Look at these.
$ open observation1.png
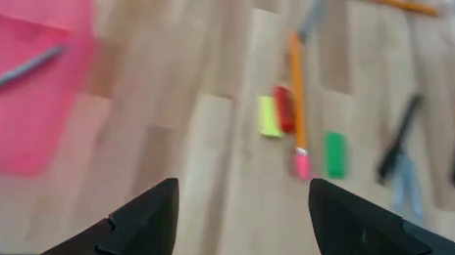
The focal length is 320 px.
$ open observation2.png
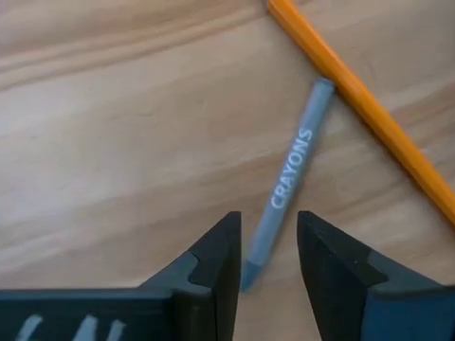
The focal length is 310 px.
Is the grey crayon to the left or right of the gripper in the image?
Right.
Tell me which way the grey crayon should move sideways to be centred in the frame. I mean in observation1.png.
Right.
